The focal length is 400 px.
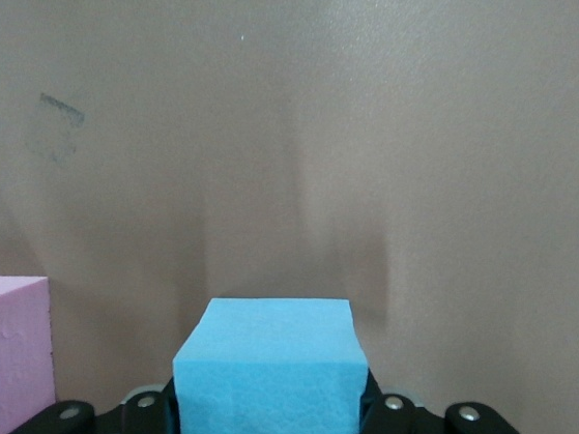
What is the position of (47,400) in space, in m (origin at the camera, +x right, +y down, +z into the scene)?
(-0.106, 0.081, 0.176)

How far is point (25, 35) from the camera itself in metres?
0.169

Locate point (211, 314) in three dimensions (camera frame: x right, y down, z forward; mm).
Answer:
(-29, 36, 148)

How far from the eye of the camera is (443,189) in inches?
6.56

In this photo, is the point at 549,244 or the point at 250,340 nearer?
the point at 250,340

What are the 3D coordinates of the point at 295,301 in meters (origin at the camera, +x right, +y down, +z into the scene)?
(0.003, 0.035, 0.166)

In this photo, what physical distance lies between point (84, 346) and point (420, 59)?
0.621ft

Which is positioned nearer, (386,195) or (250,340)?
(250,340)

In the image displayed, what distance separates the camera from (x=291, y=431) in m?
0.111

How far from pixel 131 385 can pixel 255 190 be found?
0.342 ft

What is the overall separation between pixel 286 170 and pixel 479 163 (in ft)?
0.264

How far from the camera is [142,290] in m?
0.175

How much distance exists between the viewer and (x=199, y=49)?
0.545ft

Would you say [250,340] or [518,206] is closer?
[250,340]

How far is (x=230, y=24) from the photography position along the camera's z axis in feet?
0.541

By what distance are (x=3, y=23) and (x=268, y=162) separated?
0.398 feet

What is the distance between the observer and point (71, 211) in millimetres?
174

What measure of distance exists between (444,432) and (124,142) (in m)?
0.156

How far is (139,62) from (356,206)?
0.108m

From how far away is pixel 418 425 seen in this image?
0.098 m

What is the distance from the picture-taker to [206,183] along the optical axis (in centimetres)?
17.1
